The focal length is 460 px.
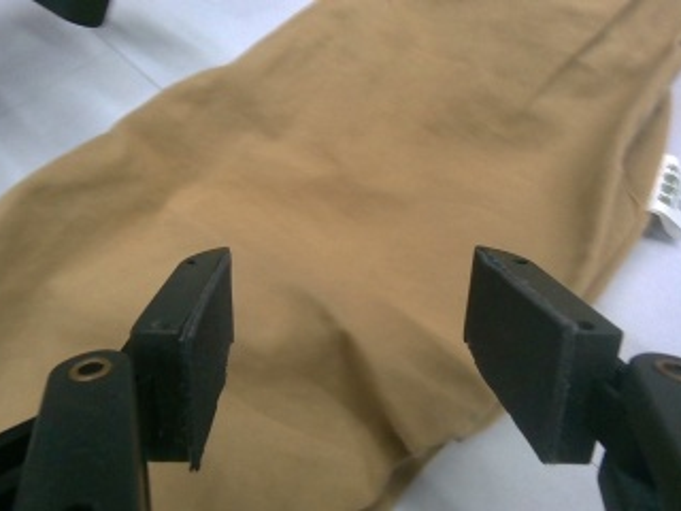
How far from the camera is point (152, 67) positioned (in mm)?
226

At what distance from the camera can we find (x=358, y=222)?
0.544ft

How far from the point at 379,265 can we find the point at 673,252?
9.8 cm

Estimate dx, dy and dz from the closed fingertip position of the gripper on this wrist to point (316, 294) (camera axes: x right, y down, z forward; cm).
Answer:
(-0.9, 0.5, 4.1)

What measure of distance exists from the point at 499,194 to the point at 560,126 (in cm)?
4.2

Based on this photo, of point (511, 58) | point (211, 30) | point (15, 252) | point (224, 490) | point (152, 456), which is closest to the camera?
point (152, 456)

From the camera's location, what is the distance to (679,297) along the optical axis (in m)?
0.154

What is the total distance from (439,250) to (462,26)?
0.114 meters

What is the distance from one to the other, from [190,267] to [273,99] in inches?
4.75

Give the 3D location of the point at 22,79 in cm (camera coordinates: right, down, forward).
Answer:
(-16.4, -9.1, 22.6)

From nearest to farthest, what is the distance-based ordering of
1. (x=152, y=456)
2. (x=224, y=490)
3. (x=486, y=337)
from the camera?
(x=152, y=456), (x=486, y=337), (x=224, y=490)

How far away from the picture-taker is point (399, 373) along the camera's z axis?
0.141 metres

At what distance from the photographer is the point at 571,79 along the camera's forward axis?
19.5cm

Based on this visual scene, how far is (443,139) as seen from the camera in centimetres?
18.3

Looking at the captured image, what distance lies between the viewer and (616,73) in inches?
7.73

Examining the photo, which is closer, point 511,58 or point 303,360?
point 303,360

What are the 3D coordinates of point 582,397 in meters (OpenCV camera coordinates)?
(0.037, 0.022, 0.073)

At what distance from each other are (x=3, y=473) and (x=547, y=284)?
9.1 centimetres

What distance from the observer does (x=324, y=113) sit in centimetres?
18.8

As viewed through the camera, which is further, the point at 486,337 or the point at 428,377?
the point at 428,377

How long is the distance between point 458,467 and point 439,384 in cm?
2.3

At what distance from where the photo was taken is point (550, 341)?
0.076m

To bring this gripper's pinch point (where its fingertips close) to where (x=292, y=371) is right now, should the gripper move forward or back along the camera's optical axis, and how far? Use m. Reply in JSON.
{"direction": "forward", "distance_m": 0.030}

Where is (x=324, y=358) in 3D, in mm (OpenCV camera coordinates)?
(-5, 32, 144)

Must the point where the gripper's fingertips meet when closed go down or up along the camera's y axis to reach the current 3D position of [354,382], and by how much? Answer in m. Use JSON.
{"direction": "down", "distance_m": 0.030}

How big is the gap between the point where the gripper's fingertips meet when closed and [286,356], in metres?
0.043

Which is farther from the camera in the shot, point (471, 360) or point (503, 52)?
point (503, 52)
